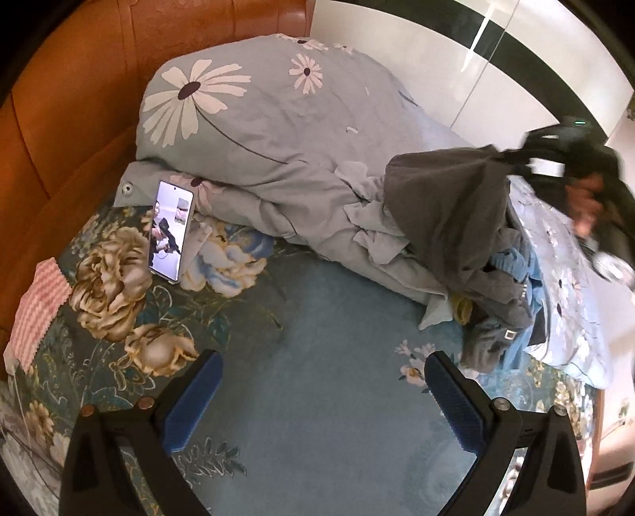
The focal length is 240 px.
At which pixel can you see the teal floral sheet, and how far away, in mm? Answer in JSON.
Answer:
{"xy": [318, 330], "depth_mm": 387}

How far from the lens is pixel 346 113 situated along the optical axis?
0.537 meters

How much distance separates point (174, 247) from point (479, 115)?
53.15 inches

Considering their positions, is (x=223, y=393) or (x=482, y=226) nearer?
(x=482, y=226)

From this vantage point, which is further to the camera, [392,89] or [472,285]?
[392,89]

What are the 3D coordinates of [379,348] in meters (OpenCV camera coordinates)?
(0.101, 0.124, 0.395)

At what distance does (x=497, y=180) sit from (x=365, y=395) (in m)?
0.350

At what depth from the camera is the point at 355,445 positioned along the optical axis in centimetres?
30.7

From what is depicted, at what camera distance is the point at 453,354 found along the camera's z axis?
0.418 m

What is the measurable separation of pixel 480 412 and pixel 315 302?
352 millimetres

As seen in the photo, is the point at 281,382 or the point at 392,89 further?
the point at 392,89

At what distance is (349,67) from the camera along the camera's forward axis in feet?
1.817

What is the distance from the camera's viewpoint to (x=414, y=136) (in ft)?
2.332

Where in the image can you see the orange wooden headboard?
(68, 99)

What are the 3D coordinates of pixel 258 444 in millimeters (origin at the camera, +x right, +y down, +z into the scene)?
(-88, 240, 280)

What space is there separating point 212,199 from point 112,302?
0.253 meters

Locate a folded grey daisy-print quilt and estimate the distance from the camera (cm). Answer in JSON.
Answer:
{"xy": [254, 131], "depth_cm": 34.6}

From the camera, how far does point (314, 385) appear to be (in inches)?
13.48

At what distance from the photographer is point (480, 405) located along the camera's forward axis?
66 mm

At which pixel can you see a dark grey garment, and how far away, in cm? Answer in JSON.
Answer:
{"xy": [449, 210], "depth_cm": 26.8}

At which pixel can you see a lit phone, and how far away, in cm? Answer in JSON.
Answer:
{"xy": [170, 230], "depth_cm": 30.9}

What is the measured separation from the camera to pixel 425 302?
42.8 cm

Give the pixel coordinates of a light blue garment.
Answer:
(528, 278)
